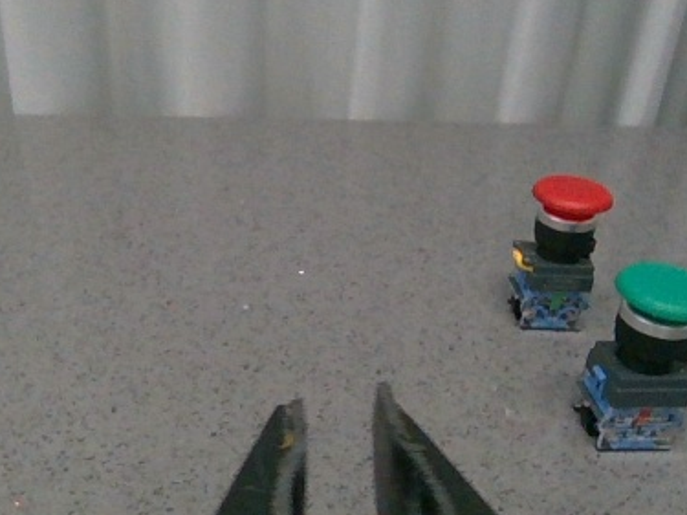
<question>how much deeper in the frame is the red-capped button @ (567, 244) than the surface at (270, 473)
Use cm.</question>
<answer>30.1</answer>
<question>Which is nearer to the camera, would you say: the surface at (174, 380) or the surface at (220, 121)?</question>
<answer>surface at (174, 380)</answer>
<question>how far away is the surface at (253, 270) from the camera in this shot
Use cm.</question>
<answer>43.9</answer>
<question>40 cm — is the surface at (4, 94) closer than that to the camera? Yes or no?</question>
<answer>no</answer>
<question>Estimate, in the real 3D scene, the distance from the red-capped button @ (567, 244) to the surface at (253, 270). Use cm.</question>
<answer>17.6</answer>
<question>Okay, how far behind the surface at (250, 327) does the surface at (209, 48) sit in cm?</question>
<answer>27.6</answer>
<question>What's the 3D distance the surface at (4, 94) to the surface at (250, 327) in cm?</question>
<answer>44.5</answer>
